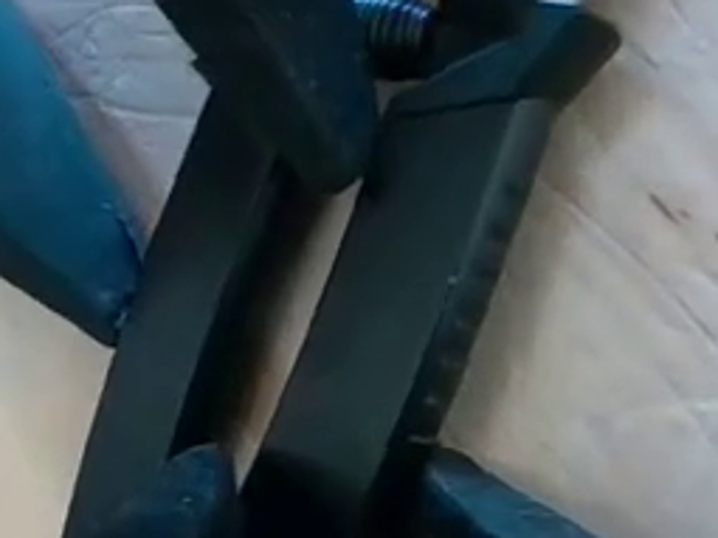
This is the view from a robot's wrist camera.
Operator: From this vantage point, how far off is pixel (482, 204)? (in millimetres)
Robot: Approx. 101 millimetres.
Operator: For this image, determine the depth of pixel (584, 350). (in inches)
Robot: Approx. 4.0 inches.
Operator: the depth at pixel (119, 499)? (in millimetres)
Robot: Approx. 118 millimetres.
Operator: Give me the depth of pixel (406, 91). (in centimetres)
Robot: Approx. 11.0 centimetres.
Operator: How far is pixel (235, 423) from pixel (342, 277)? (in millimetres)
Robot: Approx. 27 millimetres.
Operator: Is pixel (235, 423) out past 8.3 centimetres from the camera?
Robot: Yep.
